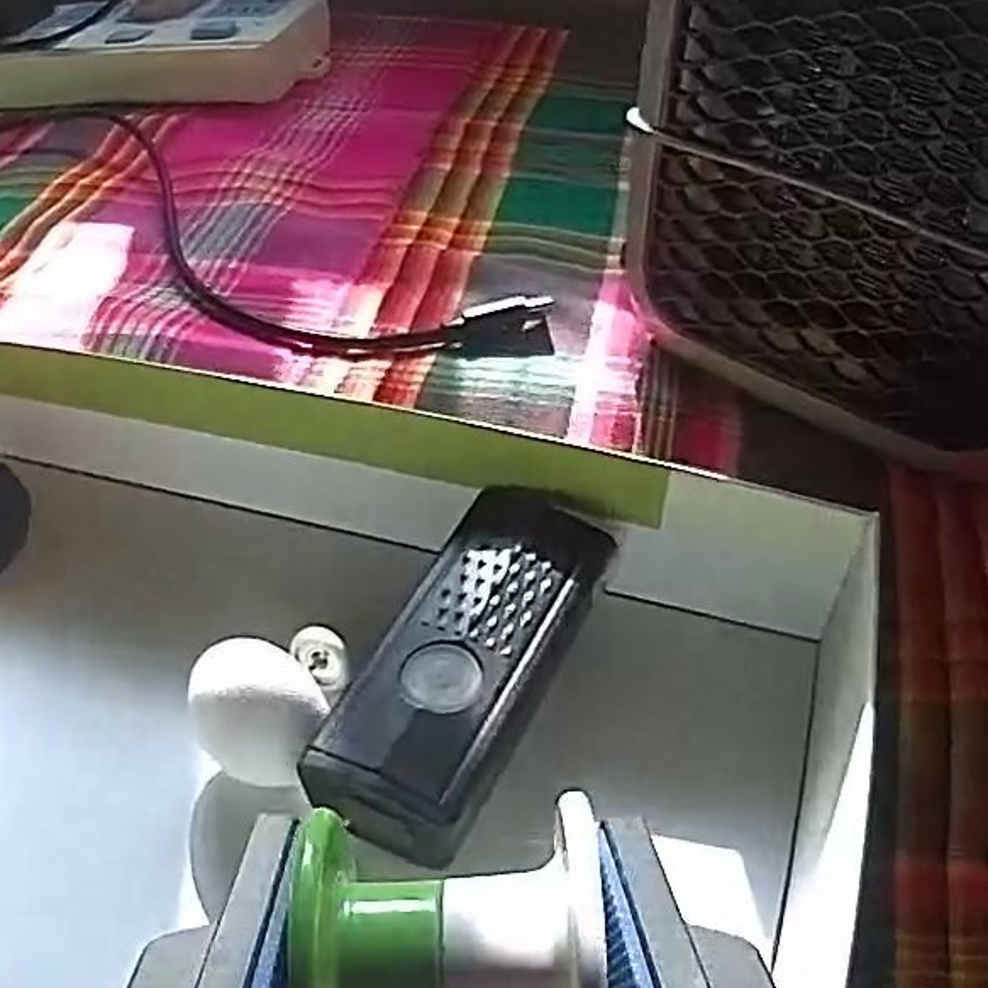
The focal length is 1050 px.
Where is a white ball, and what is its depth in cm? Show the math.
Pixel: (261, 705)
Opposite edges: (188, 681), (311, 736)
Span in the image = sqrt((311 - 188)**2 + (736 - 681)**2) = 135 px
Real span ~ 2.2 cm
Depth = focal length * real span / span in the image = 1050 * 2.2 / 135 = 17.1 cm
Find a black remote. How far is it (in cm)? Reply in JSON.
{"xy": [412, 751], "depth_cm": 15.5}
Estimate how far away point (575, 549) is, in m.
0.178
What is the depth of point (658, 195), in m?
0.217
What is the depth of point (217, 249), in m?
0.294
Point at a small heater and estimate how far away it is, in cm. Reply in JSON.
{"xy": [912, 116], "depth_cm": 16.9}
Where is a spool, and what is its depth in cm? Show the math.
Pixel: (375, 949)
Opposite edges: (288, 958), (604, 941)
Span in the image = sqrt((604 - 288)**2 + (958 - 941)**2) = 316 px
Real span ~ 3.1 cm
Depth = focal length * real span / span in the image = 1050 * 3.1 / 316 = 10.3 cm
